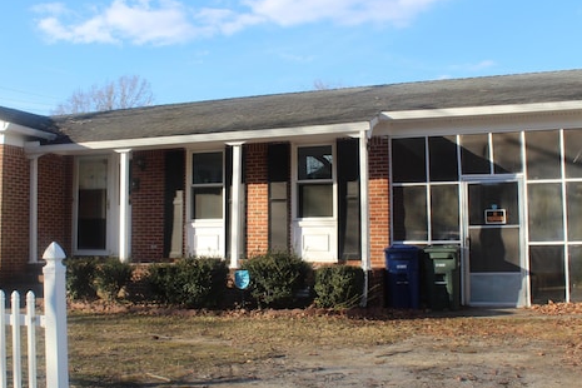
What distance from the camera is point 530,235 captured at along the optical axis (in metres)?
10.8

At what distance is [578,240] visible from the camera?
1064 centimetres

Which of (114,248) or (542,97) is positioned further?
(114,248)

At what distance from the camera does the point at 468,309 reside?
34.6 ft

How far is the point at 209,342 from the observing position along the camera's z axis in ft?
25.6

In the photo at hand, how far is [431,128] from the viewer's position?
1114 cm

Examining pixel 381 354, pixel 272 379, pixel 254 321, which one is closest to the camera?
pixel 272 379

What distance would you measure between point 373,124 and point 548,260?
143 inches

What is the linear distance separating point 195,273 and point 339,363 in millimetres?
4032

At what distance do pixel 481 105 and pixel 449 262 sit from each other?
2564 mm

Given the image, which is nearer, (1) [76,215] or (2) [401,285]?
(2) [401,285]

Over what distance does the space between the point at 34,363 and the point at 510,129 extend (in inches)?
343

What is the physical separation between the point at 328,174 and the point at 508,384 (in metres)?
6.56

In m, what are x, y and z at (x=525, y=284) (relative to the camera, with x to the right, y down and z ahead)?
(3.83, 1.49, 10.77)

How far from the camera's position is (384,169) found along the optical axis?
36.8ft

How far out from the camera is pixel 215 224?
12.5 metres

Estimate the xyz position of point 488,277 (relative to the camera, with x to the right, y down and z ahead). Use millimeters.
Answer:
(3291, 1386, 10909)

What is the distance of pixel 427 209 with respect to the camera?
11.2m

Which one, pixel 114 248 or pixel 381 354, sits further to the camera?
pixel 114 248

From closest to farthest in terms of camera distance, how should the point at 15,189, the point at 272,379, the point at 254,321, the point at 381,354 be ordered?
1. the point at 272,379
2. the point at 381,354
3. the point at 254,321
4. the point at 15,189

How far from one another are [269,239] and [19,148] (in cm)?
522

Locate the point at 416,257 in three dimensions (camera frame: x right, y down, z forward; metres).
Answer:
(1.99, 1.01, 10.36)

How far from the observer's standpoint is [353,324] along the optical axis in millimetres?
8947
